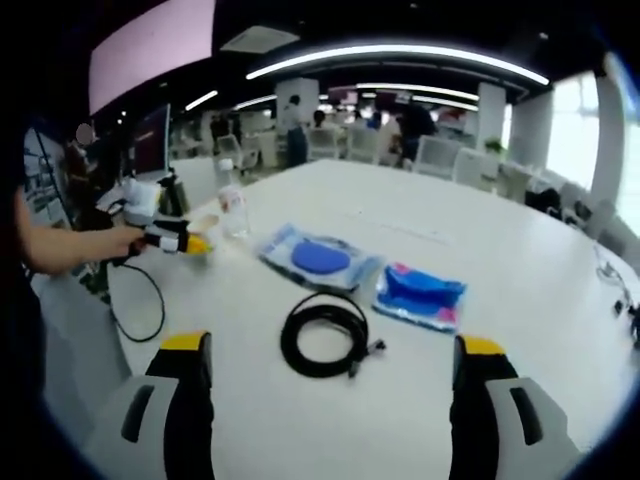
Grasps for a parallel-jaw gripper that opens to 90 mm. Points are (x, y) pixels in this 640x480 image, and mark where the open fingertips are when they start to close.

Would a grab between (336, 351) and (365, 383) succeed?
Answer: Yes

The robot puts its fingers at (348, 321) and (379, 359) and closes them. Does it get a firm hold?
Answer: No

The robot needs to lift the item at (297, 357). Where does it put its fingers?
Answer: [[314, 333], [362, 301]]

